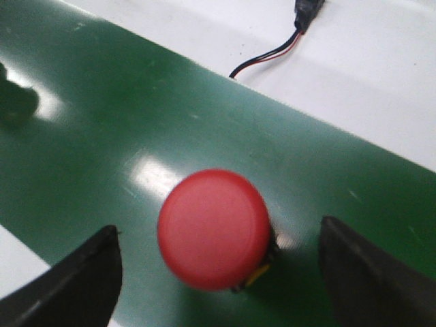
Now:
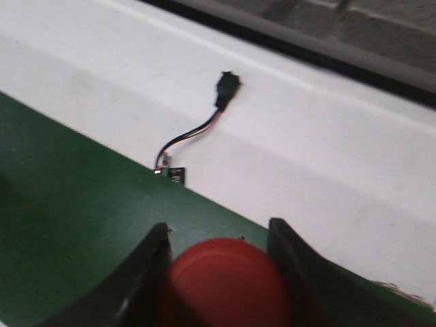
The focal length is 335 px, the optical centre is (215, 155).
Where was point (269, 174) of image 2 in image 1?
[365, 107]
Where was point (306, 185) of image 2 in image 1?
[414, 122]
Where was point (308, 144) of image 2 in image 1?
[415, 73]
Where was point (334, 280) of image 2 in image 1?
on the gripper
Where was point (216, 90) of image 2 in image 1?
[296, 6]
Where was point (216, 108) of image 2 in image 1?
[296, 28]
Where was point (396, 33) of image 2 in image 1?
out of view
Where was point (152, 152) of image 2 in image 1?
hidden
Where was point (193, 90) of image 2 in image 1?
[265, 9]
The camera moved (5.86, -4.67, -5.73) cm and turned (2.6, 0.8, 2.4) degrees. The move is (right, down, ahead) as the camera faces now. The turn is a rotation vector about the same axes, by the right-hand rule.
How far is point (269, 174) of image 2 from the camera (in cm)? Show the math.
Same point in image 1: (365, 107)
Lens distortion: small
Corrected for the turn = (365, 107) rotated by (-2.6, -0.8, -2.4) degrees = (357, 117)
Shift in x = 357 − 269 = 88 px
Pixels from centre = 357 − 215 = 142 px
Depth = (focal length × move right − pixels from centre × move ahead) ÷ shift = (335 × 5.86 − 142 × (-5.73)) ÷ 88 = (1963.1 − (-813.66)) ÷ 88 = 2776.76 ÷ 88 = 31.6 cm
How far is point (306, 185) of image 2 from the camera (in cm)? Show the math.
Same point in image 1: (414, 122)
Lens distortion: small
Corrected for the turn = (414, 122) rotated by (-2.6, -0.8, -2.4) degrees = (406, 129)
Shift in x = 406 − 306 = 100 px
Pixels from centre = 406 − 215 = 191 px
Depth = (focal length × move right − pixels from centre × move ahead) ÷ shift = (335 × 5.86 − 191 × (-5.73)) ÷ 100 = (1963.1 − (-1094.43)) ÷ 100 = 3057.53 ÷ 100 = 30.6 cm
